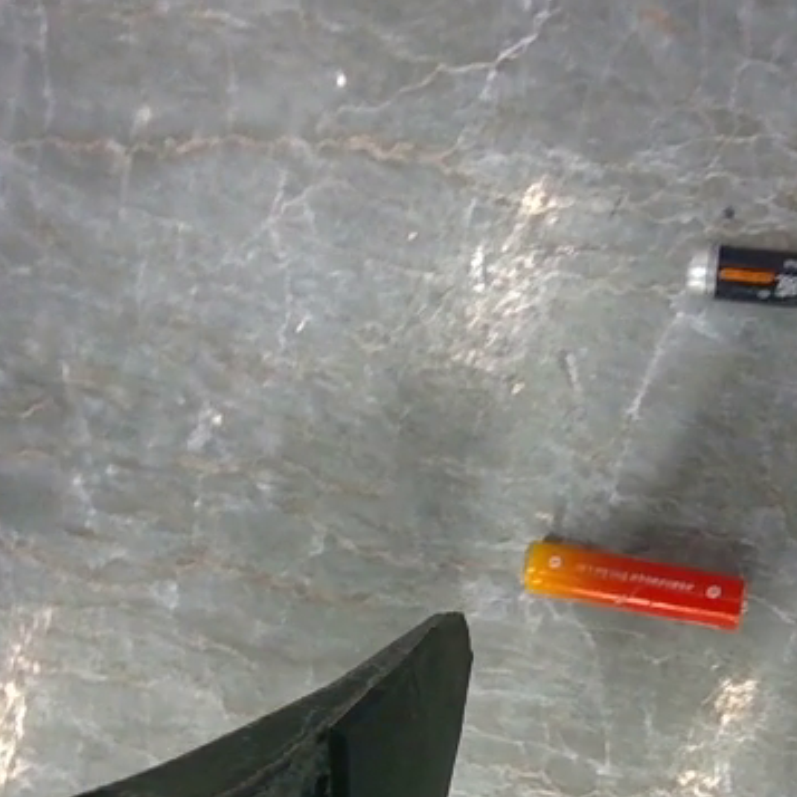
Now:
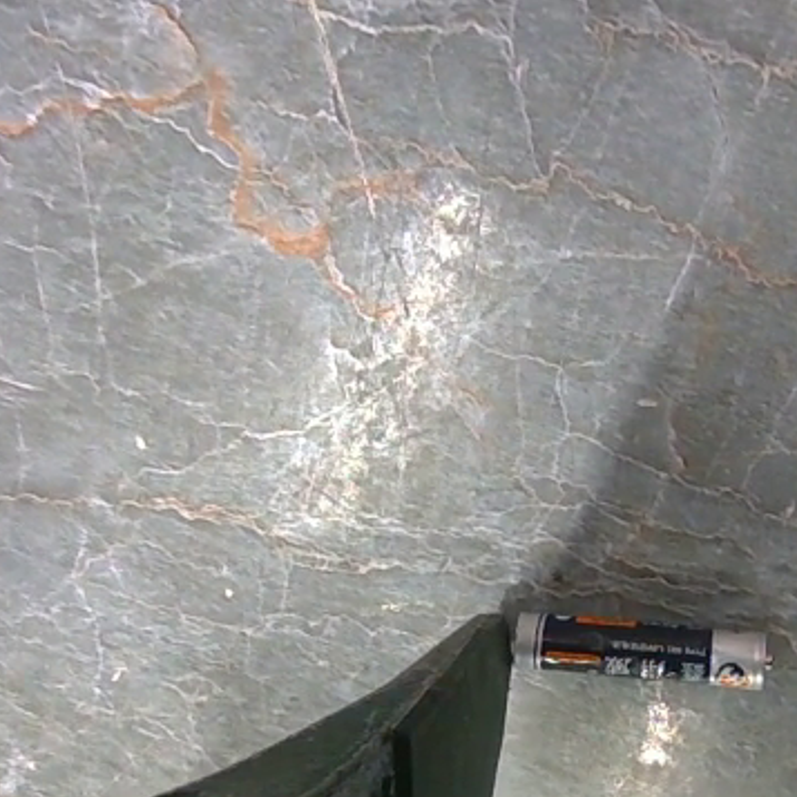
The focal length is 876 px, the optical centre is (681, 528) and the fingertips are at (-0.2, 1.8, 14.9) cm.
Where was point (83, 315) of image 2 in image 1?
out of view
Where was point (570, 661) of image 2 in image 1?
[744, 280]
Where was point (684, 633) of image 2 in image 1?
out of view
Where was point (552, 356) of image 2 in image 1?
out of view
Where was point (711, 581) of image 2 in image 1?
out of view
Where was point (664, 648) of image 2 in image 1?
out of view
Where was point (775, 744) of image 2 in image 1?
out of view
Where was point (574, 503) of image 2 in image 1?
[750, 135]
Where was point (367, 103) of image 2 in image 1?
out of view
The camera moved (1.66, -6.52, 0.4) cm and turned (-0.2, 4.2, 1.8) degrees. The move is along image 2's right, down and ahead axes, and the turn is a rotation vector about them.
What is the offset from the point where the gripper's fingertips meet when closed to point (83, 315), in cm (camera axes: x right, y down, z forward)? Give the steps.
Match in image 1: out of view, so can't triangulate
Depth ~ 14.2 cm
Right of the camera = (x - centre x) * depth / focal length = (83 - 681) * 14.2 / 876 = -9.7 cm
Down from the camera = (y - centre y) * depth / focal length = (315 - 528) * 14.2 / 876 = -3.5 cm
From the fingertips = (right, down, depth) - fingertips = (-9.7, -3.5, 14.2) - (-0.2, 1.8, 14.9) = (-9.5, -5.3, -0.7) cm
Between the fingers? no
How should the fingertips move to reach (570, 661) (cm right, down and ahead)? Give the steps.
Match in image 1: (744, 280)
Lens distortion: small
Corrected for the turn = (744, 280) rotated by (0.2, -4.2, -1.8) degrees = (672, 276)
Parallax in y = 276 - 661 = -385 px
Pixels from centre = 276 - 528 = -252 px
Depth = (focal length * move down - pixels from centre * move ahead) / parallax = (876 * (-6.52) - (-252) * 0.4) / (-385) = (-5711.52 - (-100.8)) / (-385) = -5610.72 / (-385) = 14.6 cm
Right of the camera = (x - centre x) * depth / focal length = (570 - 681) * 14.6 / 876 = -1.8 cm
Down from the camera = (y - centre y) * depth / focal length = (661 - 528) * 14.6 / 876 = 2.2 cm
From the fingertips = (right, down, depth) - fingertips = (-1.8, 2.2, 14.6) - (-0.2, 1.8, 14.9) = (-1.6, 0.4, -0.3) cm
Between the fingers? yes
